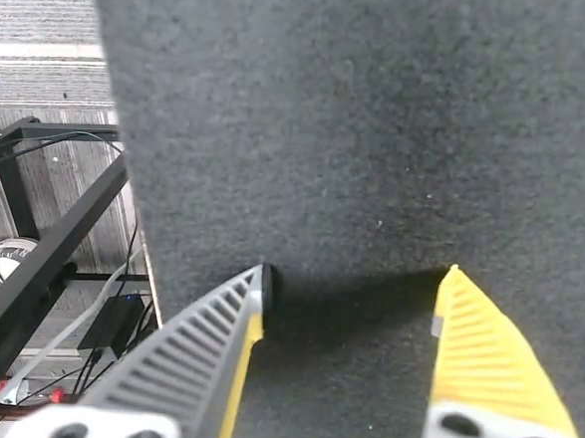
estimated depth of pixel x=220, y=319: 0.101 m.
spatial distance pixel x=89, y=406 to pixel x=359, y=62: 0.079 m.
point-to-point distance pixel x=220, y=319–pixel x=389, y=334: 0.054 m.
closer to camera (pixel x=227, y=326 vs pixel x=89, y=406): Pixel x=89, y=406.
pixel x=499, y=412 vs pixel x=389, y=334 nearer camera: Pixel x=499, y=412.
